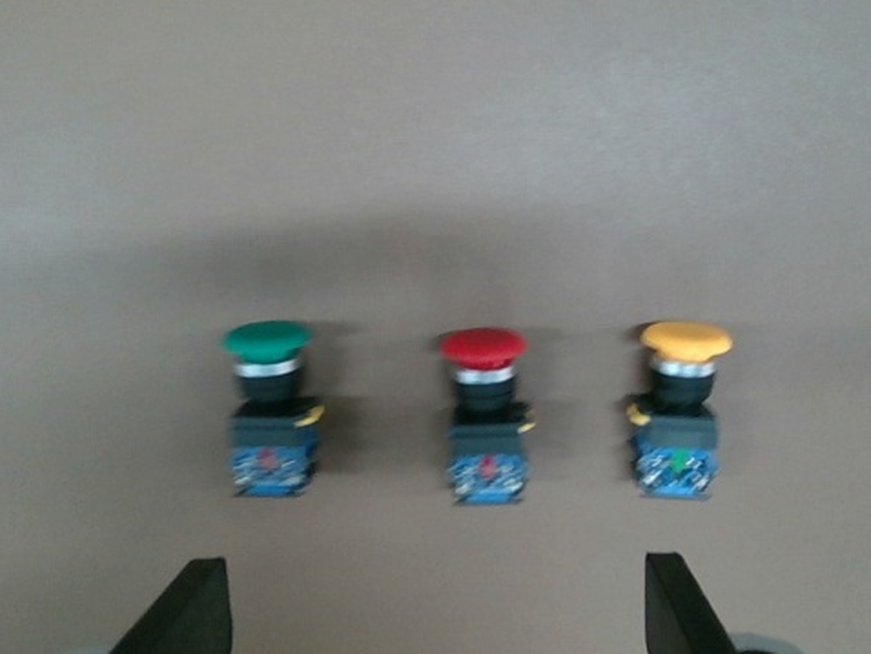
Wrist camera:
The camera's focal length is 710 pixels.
Between the yellow button seen at (680, 343) and the red button seen at (476, 348), the one closer to the gripper's fingertips is the red button.
In this picture, the green button seen at (266, 343) is positioned, with respect to the yellow button seen at (680, 343), to the left.
